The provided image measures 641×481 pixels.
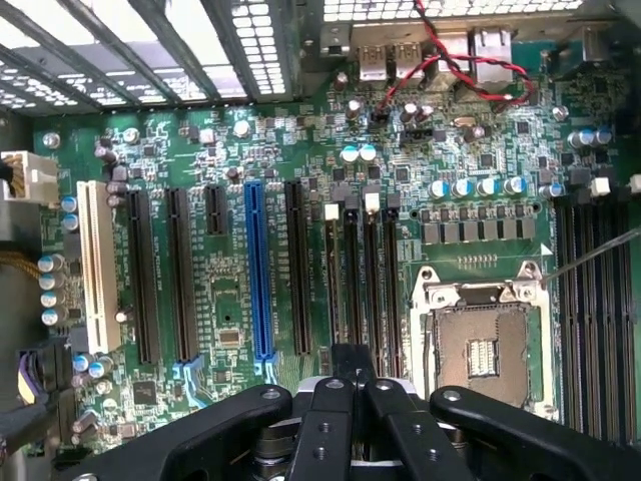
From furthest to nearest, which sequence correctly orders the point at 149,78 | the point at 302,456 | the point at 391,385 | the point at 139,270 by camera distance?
the point at 139,270 → the point at 149,78 → the point at 391,385 → the point at 302,456

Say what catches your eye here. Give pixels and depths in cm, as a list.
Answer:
- empty processor socket (481, 347): 21.2 cm

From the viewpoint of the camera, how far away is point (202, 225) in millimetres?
210

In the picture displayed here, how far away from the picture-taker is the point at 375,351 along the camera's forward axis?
0.21 meters

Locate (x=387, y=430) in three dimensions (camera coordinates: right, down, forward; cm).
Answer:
(1.5, 4.2, 8.9)

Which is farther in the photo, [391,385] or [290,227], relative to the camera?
[290,227]

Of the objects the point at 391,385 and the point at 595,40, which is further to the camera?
the point at 595,40

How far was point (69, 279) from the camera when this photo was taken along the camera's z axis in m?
0.21

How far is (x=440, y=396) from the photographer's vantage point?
105 millimetres

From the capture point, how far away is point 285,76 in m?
0.18

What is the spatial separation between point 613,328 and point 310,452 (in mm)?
212

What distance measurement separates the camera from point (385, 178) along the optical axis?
21.1 cm

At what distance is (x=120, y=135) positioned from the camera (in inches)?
8.17

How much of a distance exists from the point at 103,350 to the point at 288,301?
9.5cm

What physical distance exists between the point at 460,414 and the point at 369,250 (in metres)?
0.12

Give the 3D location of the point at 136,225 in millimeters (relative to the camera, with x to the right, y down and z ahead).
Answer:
(-93, -10, 200)

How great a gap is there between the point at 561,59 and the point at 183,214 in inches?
8.33

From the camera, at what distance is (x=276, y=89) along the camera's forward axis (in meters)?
0.19
